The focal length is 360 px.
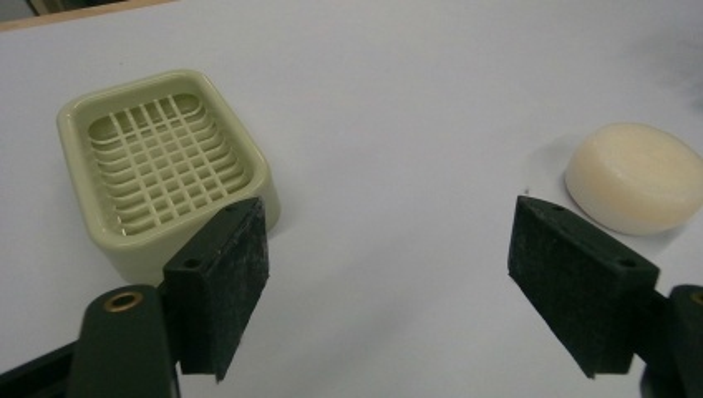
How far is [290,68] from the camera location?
0.292 metres

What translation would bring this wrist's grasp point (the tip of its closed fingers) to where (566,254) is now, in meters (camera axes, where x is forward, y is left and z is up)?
(-0.035, -0.037, -0.005)

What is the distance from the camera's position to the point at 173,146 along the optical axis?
0.693ft

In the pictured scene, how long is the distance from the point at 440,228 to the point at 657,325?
0.140m

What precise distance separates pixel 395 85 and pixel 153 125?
6.91 inches

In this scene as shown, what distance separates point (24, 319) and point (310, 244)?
0.437 ft

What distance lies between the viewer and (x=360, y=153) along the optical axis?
0.237 meters

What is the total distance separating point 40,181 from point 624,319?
27.6 cm

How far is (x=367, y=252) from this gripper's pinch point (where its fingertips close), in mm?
81

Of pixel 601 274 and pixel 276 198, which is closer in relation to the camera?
pixel 601 274

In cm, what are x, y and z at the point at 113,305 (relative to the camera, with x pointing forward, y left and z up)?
(6.4, 4.3, -1.9)

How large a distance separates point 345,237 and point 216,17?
0.270m

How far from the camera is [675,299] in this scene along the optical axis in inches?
2.45

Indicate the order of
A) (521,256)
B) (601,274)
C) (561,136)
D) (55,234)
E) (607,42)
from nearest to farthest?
(601,274)
(521,256)
(55,234)
(561,136)
(607,42)

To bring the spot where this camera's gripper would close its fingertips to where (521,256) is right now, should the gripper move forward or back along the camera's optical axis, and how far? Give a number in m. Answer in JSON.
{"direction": "back", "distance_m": 0.019}

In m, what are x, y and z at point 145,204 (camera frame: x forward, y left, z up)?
(0.181, 0.105, -0.003)

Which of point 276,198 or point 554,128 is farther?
point 554,128

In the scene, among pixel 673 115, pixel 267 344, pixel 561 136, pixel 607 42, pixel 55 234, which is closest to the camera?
pixel 267 344

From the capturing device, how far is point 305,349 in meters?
0.160

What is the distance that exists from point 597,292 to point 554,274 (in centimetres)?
1.2

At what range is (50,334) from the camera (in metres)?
0.158

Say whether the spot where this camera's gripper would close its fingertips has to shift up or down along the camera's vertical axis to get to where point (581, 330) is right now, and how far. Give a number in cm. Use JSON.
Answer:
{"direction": "down", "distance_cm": 2.0}

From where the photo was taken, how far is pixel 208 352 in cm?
6.9

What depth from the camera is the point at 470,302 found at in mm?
177

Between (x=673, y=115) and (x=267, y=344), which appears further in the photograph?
(x=673, y=115)

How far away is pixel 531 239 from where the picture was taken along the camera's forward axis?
0.090m

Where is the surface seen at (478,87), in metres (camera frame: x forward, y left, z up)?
(0.291, -0.103, 0.091)
